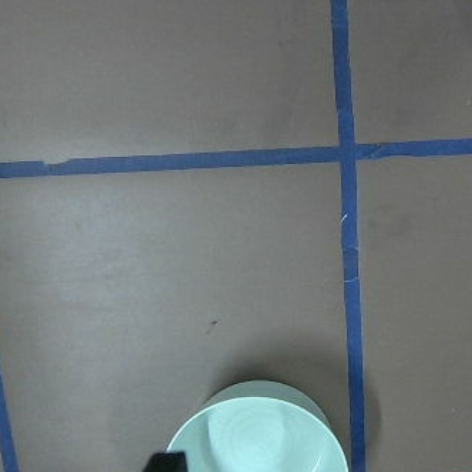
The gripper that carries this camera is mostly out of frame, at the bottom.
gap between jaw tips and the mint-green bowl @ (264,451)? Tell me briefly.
The mint-green bowl is 32.8 centimetres away.
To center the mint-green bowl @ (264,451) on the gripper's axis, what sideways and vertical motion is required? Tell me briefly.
Shift 6.6 centimetres left and 13.2 centimetres down.
